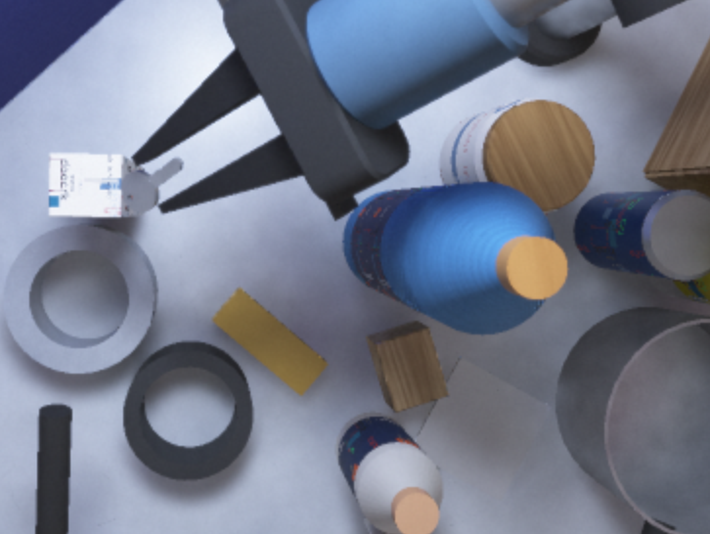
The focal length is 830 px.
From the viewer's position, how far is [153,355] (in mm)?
676

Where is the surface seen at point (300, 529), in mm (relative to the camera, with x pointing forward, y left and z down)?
(719, 48, 221)

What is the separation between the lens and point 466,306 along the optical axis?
0.461 metres

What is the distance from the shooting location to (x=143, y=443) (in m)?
0.643

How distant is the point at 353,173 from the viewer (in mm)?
380

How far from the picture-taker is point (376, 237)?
0.571 metres

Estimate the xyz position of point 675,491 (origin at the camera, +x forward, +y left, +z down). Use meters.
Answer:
(0.764, -0.274, 0.193)

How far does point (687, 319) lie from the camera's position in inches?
26.38

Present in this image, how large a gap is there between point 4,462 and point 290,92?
0.460m

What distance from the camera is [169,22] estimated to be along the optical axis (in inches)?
26.36

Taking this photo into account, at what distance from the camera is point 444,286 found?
46.1 centimetres

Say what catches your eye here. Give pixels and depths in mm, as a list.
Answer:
- can (654, 233): 624 mm
- key (147, 186): 460 mm
- jar (523, 151): 605 mm
- pot (683, 439): 769 mm
